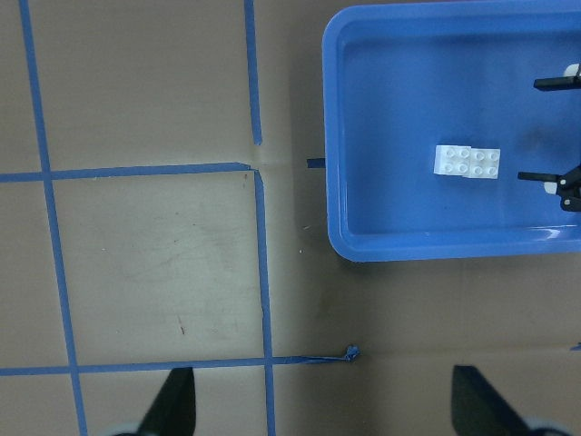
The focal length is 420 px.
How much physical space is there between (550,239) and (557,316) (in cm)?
11.0

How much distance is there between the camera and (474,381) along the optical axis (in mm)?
131

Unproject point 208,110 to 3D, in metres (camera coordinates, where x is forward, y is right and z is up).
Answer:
(0.467, -0.094, 0.121)

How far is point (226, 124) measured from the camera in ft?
1.541

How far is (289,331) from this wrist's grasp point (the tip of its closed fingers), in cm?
36.2

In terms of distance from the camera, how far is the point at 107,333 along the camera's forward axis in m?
0.511

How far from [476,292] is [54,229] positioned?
0.504 meters

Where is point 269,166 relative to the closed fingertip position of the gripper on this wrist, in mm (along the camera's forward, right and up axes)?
(318, -39, 118)

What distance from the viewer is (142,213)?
0.486 metres

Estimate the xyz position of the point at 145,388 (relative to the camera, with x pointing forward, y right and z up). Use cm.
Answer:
(52.4, -18.3, -21.0)

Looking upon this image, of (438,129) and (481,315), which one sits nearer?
(438,129)

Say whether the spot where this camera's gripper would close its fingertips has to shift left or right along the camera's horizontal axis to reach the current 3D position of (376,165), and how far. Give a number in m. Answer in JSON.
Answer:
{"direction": "right", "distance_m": 0.082}

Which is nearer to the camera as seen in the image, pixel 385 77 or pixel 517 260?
pixel 385 77

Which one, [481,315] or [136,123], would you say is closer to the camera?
[136,123]

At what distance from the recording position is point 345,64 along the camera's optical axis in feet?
1.499

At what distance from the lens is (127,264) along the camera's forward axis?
497 mm

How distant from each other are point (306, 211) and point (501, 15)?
0.283 meters

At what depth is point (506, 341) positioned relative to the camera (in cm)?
51.7

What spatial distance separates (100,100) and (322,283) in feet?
1.070

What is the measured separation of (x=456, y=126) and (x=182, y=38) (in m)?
0.316

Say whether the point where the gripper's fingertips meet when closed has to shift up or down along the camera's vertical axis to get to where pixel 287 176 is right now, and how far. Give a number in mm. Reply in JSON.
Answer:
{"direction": "up", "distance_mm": 107}

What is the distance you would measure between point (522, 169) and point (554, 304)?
0.565 feet

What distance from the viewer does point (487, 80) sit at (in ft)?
1.515

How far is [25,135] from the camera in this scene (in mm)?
470

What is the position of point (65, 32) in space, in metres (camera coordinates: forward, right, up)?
(0.451, -0.244, 0.202)
